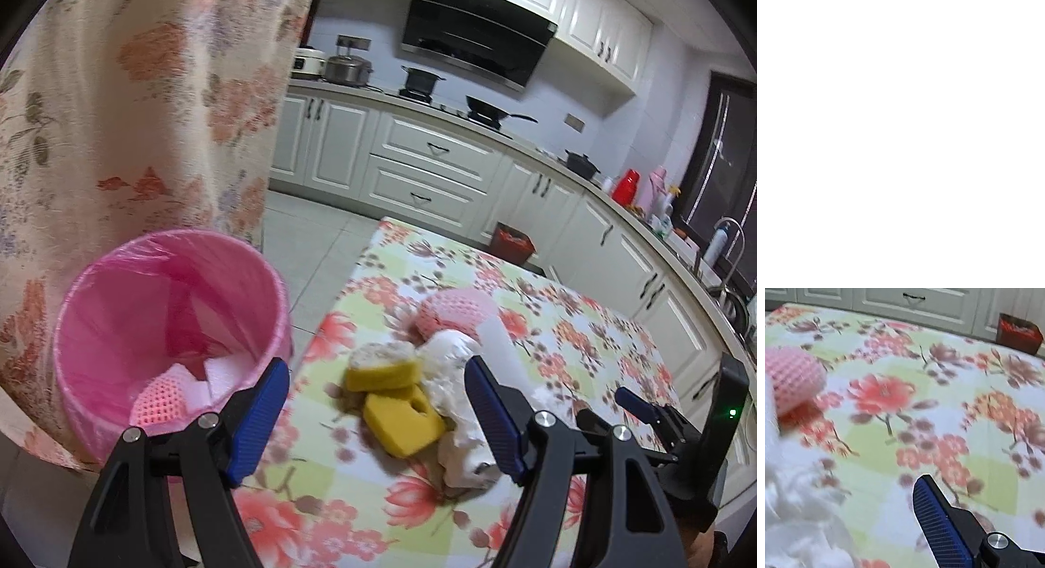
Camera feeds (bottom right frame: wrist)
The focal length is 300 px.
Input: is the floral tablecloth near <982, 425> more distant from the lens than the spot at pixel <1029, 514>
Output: Yes
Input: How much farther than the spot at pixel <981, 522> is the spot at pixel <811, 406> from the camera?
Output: 6.5 centimetres
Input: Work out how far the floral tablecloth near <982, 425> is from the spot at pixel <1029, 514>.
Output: 11.1 centimetres
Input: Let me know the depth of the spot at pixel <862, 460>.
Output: 25.6 centimetres
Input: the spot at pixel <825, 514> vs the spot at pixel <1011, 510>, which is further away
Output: The spot at pixel <1011, 510>
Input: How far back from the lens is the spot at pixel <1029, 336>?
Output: 136.6 centimetres
